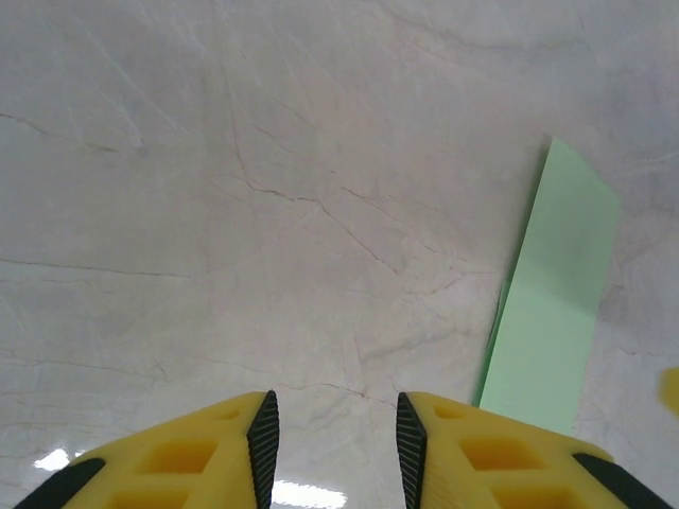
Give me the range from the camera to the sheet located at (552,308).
284 millimeters.
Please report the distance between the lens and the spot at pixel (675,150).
358 millimeters.
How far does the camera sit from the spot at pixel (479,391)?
253 millimeters.
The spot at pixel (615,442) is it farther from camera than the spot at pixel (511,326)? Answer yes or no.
Yes.
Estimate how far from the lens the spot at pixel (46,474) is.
156 millimeters.
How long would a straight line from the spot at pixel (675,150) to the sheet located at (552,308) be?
208 millimeters.
